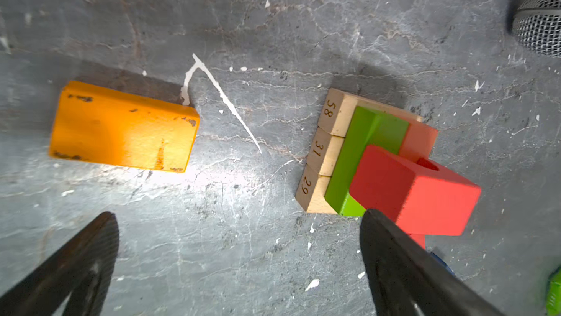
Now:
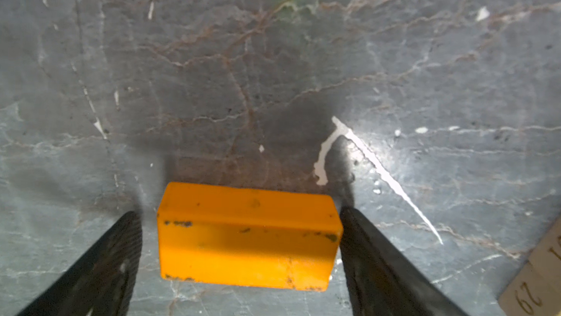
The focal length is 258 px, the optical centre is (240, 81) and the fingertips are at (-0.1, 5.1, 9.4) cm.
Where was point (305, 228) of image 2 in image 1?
[176, 114]
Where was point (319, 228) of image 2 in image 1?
[185, 115]
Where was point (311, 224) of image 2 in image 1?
[180, 112]
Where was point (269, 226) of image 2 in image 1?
[151, 109]
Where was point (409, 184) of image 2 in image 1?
[240, 107]
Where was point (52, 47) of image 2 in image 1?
out of view
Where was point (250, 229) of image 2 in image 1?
[137, 109]
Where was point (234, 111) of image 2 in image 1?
[126, 42]
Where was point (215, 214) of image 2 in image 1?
[110, 98]
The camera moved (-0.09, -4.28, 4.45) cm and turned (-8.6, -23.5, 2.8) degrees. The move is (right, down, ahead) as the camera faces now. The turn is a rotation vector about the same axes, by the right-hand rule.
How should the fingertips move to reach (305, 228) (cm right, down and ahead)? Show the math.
In image 1: (176, 114)
Lens distortion: small
With the camera's turn undone = (176, 114) rotated by (8.6, 23.5, -2.8) degrees = (284, 75)
Disparity in y = 75 - 228 = -153 px
Pixels from centre = 75 - 81 = -6 px
Depth = (focal length · move down - pixels from centre · move ahead) / disparity = (258 · (-4.28) - (-6) · 4.45) / (-153) = (-1104.24 - (-26.7)) / (-153) = -1077.54 / (-153) = 7.0 cm
Right of the camera ≈ 1.8 cm
Down from the camera ≈ 3.7 cm
Offset = (right, down, depth) - fingertips = (1.8, 3.7, 7.0) - (-0.1, 5.1, 9.4) = (1.9, -1.4, -2.4) cm
Would closing now pinch that exact spot? no
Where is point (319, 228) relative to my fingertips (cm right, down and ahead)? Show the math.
In image 1: (185, 115)
Lens distortion: small
With the camera's turn undone = (185, 115) rotated by (8.6, 23.5, -2.8) degrees = (293, 76)
Disparity in y = 76 - 228 = -152 px
Pixels from centre = 76 - 81 = -5 px
Depth = (focal length · move down - pixels from centre · move ahead) / disparity = (258 · (-4.28) - (-5) · 4.45) / (-152) = (-1104.24 - (-22.25)) / (-152) = -1081.99 / (-152) = 7.1 cm
Right of the camera ≈ 2.2 cm
Down from the camera ≈ 3.8 cm
Offset = (right, down, depth) - fingertips = (2.2, 3.8, 7.1) - (-0.1, 5.1, 9.4) = (2.3, -1.3, -2.3) cm
Would closing now pinch that exact spot? no
